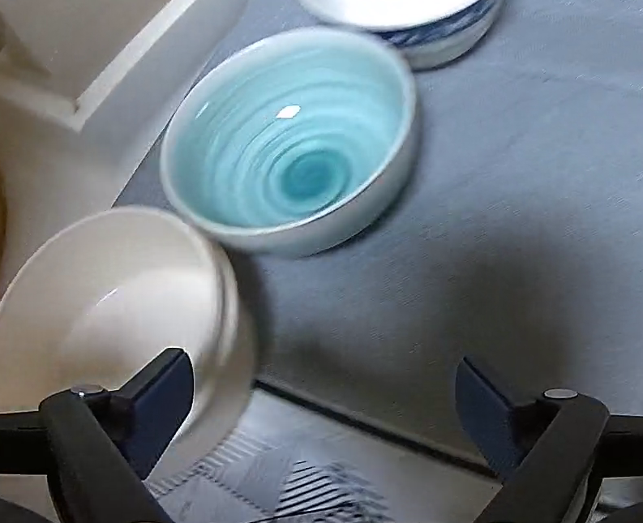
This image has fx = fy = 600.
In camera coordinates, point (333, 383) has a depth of 0.258 metres.
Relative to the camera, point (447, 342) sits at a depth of 0.250 metres.
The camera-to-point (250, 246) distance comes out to 0.255 metres.
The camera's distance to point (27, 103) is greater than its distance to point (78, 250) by 0.072 metres.
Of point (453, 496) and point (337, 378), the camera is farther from point (337, 378).
